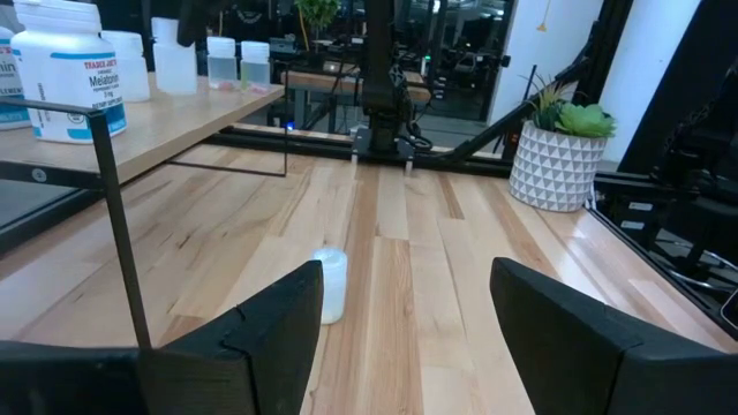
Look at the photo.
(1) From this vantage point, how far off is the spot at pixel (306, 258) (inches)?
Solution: It's roughly 16.3 inches from the lens.
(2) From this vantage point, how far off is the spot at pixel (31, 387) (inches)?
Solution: It's roughly 1.4 inches from the lens.
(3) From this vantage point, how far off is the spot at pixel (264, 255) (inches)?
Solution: It's roughly 16.2 inches from the lens.
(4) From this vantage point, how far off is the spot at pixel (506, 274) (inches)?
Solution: It's roughly 3.8 inches from the lens.
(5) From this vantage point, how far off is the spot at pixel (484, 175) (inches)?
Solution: It's roughly 29.5 inches from the lens.
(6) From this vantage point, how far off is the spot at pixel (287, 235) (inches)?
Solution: It's roughly 17.9 inches from the lens.
